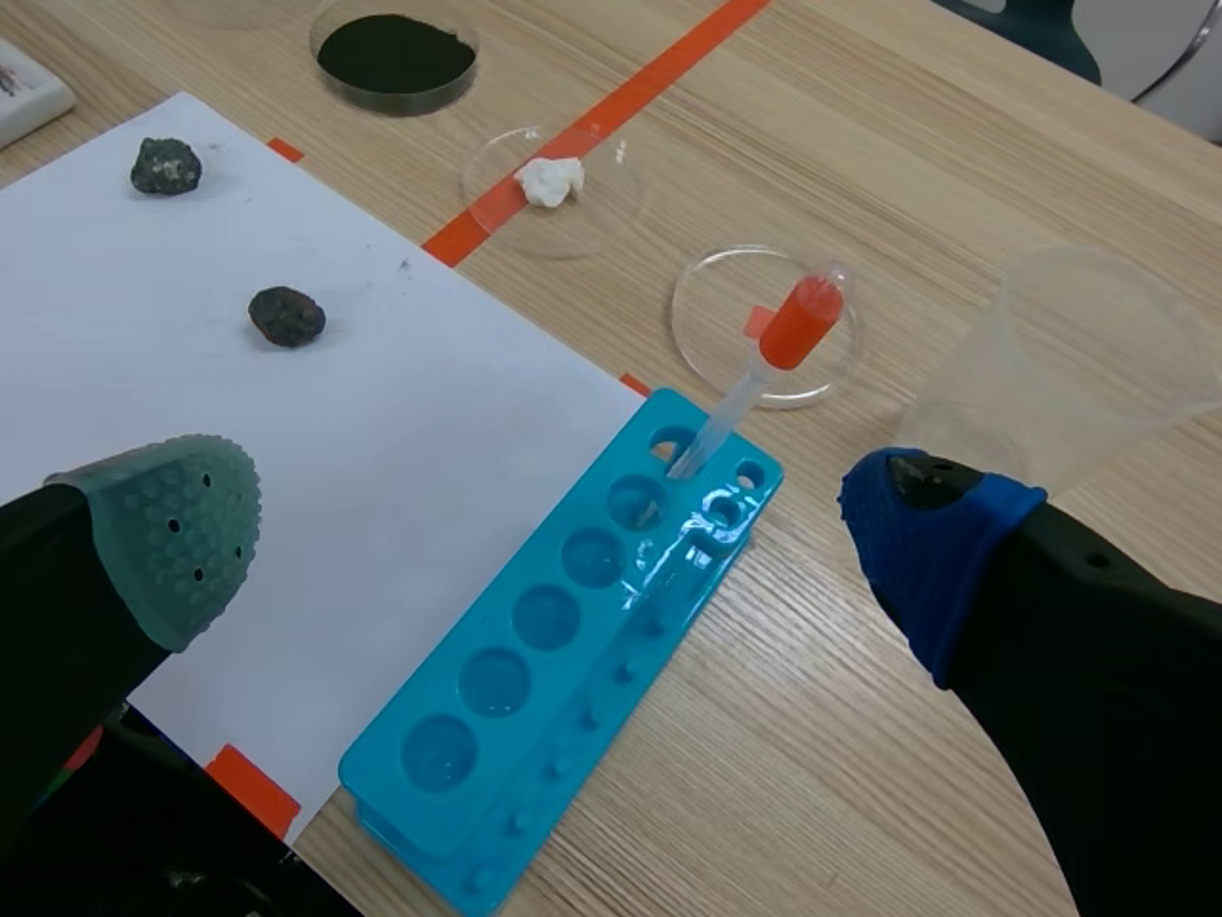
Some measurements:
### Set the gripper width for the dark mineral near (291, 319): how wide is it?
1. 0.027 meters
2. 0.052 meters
1

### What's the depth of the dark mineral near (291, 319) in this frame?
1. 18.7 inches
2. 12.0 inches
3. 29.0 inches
2

